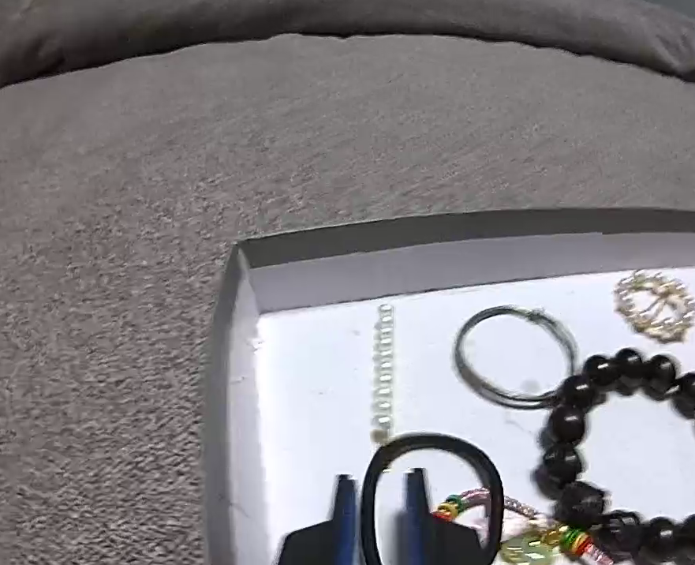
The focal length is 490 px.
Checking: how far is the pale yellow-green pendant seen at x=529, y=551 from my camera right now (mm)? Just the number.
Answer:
111
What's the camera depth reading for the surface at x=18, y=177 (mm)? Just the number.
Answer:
315
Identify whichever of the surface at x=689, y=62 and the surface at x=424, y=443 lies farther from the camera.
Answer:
surface at x=689, y=62
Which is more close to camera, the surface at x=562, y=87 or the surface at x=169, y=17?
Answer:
surface at x=562, y=87
